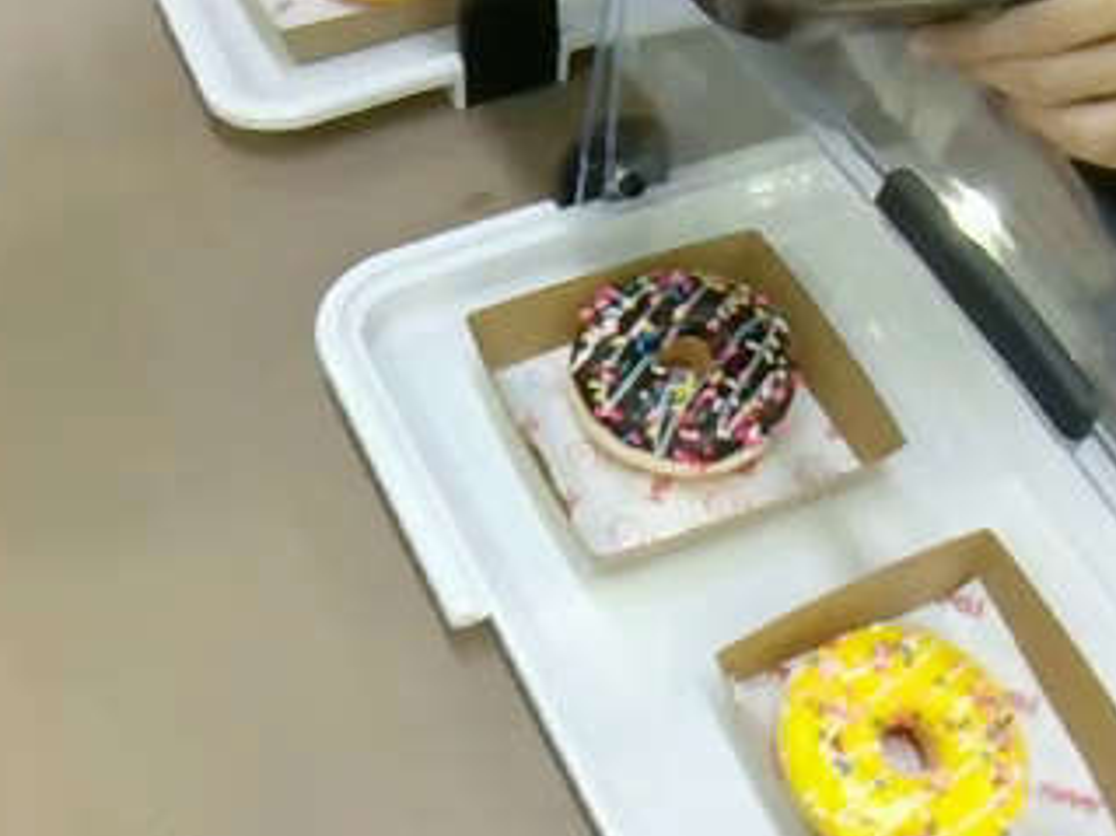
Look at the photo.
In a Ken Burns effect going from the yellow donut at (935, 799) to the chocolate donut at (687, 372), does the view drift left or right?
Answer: left
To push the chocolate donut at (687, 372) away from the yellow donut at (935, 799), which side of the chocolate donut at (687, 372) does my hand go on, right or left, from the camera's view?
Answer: right
